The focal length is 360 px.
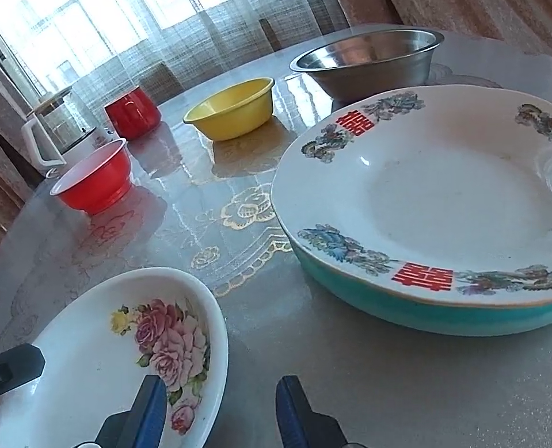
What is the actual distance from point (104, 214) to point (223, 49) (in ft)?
2.768

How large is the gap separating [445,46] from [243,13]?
76.2 centimetres

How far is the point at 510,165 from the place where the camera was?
183mm

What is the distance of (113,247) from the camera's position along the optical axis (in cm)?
30.3

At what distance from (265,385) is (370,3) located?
1.112 meters

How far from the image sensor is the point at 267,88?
37.4 centimetres

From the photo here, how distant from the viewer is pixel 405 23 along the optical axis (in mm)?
909

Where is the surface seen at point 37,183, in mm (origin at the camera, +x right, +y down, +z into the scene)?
(-767, -167, 965)

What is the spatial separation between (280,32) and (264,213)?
3.369 feet

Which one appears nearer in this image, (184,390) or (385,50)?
(184,390)

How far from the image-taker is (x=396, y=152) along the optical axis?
8.80 inches

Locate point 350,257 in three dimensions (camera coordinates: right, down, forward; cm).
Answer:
(2.9, 1.2, 13.3)

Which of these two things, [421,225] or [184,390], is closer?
[184,390]

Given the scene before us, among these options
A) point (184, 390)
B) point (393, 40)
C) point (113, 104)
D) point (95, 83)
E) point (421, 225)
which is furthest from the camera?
point (95, 83)

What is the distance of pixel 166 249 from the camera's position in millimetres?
261

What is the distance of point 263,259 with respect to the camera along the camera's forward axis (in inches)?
8.32

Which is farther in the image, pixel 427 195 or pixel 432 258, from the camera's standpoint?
pixel 427 195

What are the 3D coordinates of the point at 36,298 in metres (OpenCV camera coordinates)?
(-0.238, 0.067, 0.289)

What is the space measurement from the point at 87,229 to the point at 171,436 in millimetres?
312

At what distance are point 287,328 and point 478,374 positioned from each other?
9.2 centimetres

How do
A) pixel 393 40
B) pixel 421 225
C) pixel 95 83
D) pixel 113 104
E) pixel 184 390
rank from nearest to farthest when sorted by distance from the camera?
pixel 184 390 → pixel 421 225 → pixel 393 40 → pixel 113 104 → pixel 95 83

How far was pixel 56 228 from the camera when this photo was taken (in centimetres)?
42.7

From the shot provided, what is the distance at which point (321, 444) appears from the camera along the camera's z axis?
76mm
